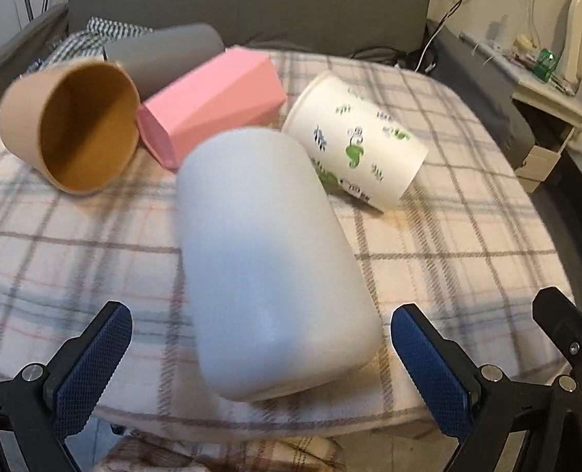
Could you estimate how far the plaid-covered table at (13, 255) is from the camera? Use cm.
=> That's 14.7 centimeters.
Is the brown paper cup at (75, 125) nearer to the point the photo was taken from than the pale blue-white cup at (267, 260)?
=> no
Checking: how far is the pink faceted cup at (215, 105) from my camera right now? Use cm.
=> I'd estimate 18.7 centimeters.
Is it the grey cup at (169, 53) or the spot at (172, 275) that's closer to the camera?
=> Going with the spot at (172, 275).
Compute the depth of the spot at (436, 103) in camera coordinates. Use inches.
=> Roughly 13.2 inches from the viewpoint.
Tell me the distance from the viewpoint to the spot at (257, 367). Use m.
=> The depth is 0.088 meters.
